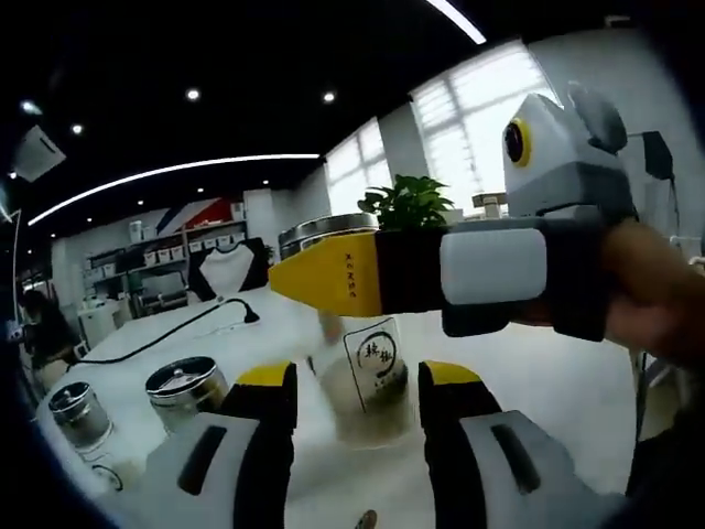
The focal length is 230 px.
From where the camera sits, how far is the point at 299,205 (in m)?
5.435

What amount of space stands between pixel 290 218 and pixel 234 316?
499.3 centimetres

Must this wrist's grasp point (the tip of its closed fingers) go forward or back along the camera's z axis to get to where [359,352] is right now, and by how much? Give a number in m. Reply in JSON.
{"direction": "back", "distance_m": 0.027}

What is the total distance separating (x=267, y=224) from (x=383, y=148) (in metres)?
3.154

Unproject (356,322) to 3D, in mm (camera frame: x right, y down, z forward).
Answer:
(-1, 26, 97)

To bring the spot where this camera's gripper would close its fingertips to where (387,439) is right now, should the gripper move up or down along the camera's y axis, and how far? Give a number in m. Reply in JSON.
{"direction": "down", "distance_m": 0.049}

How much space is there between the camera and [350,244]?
2.52 inches

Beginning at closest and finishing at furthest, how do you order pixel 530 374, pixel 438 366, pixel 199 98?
1. pixel 438 366
2. pixel 530 374
3. pixel 199 98

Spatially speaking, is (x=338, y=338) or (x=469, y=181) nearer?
(x=338, y=338)

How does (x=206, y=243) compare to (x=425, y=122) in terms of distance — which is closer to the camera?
(x=425, y=122)

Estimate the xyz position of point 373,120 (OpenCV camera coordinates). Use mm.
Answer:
(215, -2131, 3020)

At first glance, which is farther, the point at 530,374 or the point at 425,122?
the point at 425,122

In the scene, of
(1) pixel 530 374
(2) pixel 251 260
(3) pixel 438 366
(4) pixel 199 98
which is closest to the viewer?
(3) pixel 438 366

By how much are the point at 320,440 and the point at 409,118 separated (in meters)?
3.136

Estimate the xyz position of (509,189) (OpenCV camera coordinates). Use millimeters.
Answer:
(89, -43, 111)

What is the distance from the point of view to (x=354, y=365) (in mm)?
98

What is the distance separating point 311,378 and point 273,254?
317.9cm

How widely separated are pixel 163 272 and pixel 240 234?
1.971m

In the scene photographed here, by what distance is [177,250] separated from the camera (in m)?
3.668

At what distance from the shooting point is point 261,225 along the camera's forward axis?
4.776 metres

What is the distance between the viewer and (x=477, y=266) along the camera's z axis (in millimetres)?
53

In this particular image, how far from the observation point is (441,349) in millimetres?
228

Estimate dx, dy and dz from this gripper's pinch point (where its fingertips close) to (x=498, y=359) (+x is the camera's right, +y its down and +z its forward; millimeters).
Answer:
(134, 42, 52)

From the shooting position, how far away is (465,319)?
6.8 cm

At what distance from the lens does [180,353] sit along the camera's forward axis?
0.984 feet

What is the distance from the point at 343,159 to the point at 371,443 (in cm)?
421.1

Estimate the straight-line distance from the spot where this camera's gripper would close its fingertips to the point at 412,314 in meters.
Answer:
0.250
